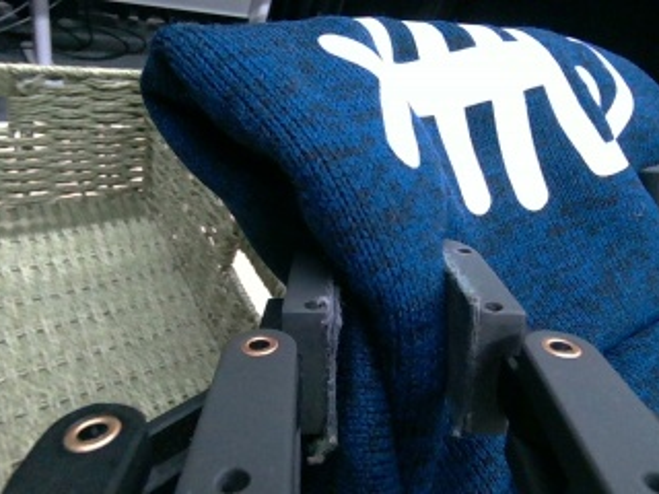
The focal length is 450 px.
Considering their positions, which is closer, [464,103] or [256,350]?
[256,350]

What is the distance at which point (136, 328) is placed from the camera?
0.31 metres

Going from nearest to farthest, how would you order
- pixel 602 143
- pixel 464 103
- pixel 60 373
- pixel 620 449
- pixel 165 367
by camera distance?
pixel 620 449 < pixel 464 103 < pixel 602 143 < pixel 60 373 < pixel 165 367

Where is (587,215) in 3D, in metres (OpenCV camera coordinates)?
(0.094, -0.012, 0.159)

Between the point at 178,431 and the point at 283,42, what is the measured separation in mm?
77

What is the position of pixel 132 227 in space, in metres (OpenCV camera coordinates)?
(-0.158, -0.016, 0.365)

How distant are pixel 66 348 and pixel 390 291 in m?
0.27

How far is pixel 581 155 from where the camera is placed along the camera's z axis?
160mm

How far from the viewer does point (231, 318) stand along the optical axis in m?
0.29

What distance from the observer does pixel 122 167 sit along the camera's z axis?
0.36 m

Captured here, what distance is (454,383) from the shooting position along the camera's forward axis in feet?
0.28

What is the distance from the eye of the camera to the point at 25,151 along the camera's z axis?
12.49 inches

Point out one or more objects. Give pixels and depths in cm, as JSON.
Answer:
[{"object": "knit", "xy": [392, 348], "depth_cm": 8.6}]

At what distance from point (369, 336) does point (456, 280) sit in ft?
0.07

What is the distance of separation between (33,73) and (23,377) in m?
0.19

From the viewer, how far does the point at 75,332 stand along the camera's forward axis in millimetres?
295

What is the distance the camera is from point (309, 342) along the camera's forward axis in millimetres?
77

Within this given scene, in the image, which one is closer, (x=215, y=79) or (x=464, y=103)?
(x=215, y=79)
